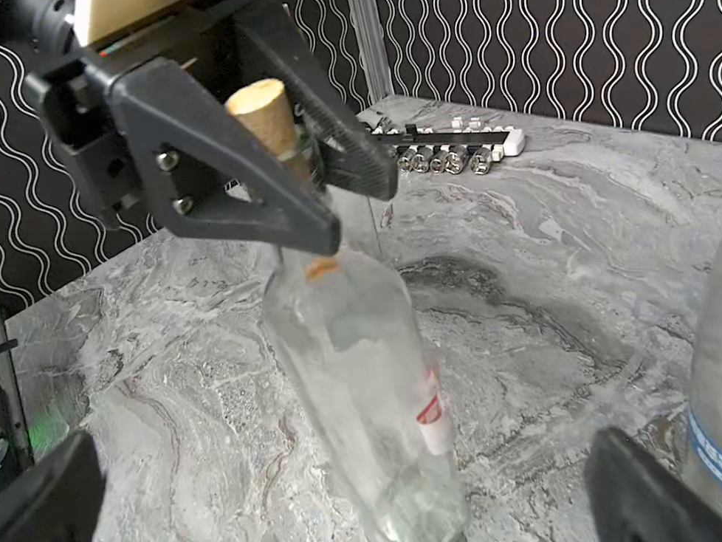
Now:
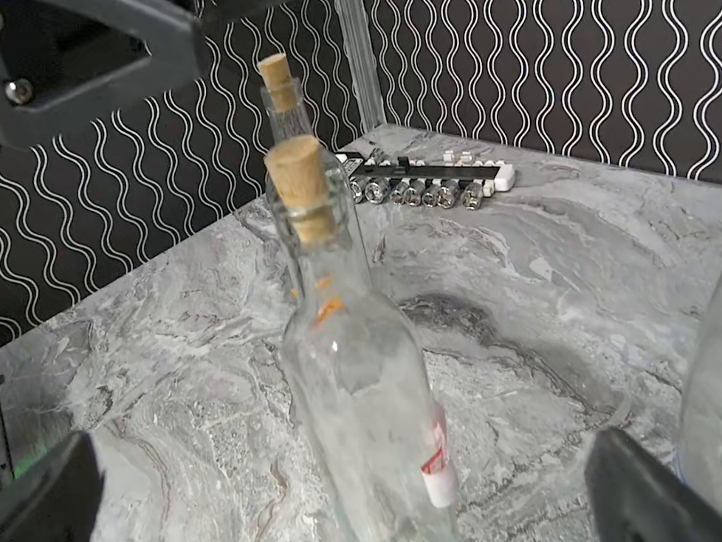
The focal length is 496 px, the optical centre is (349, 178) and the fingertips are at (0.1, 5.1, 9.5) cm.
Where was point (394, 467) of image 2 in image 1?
[394, 420]
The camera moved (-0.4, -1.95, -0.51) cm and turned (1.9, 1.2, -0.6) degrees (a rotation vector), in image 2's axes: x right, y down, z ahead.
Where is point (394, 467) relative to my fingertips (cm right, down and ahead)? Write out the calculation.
Same point in image 1: (394, 420)
Lens distortion: small, but non-square pixels can throw off triangulation
Depth ≈ 22.7 cm
Right of the camera ≈ 2.1 cm
Down from the camera ≈ 12.4 cm
From the fingertips = (right, down, depth) - fingertips = (2.1, 12.4, 22.7) - (0.1, 5.1, 9.5) = (2.0, 7.3, 13.2) cm
Between the fingers? no
